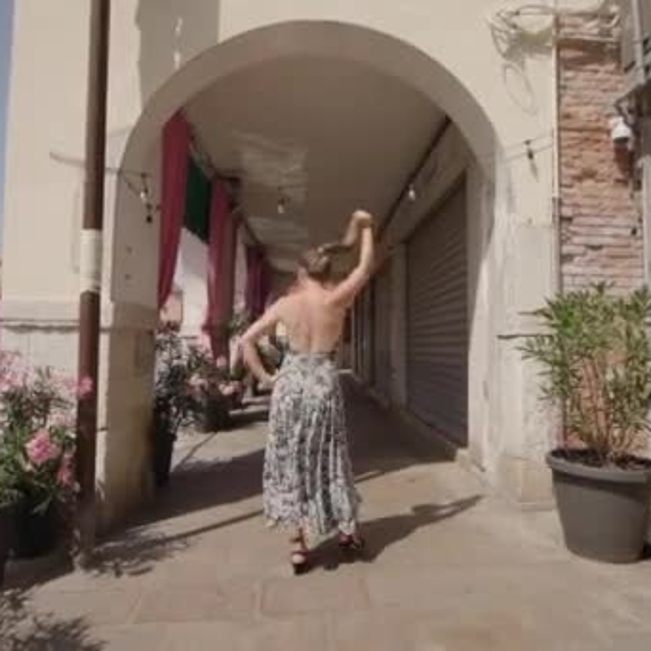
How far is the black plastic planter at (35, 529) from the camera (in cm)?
302.9
